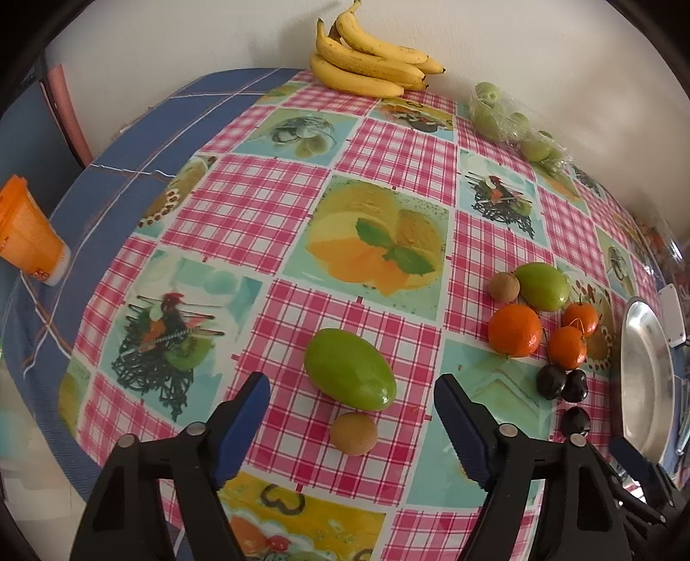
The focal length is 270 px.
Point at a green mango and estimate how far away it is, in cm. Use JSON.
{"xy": [343, 365], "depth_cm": 13.0}
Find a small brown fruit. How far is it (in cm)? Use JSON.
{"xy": [504, 285], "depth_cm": 17.3}
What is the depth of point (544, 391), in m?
0.154
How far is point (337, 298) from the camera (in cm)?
17.9
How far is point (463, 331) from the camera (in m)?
0.177
